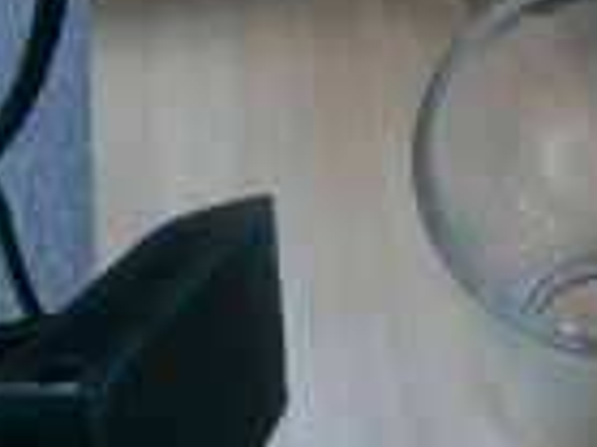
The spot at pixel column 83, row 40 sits 112.8 cm from the camera.
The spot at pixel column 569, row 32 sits 14.7 cm from the camera.
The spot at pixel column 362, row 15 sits 28.3 cm from the camera.
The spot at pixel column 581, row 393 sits 13.6 cm from the camera.
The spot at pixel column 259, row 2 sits 29.5 cm from the camera.
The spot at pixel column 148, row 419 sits 7.5 cm from the camera.
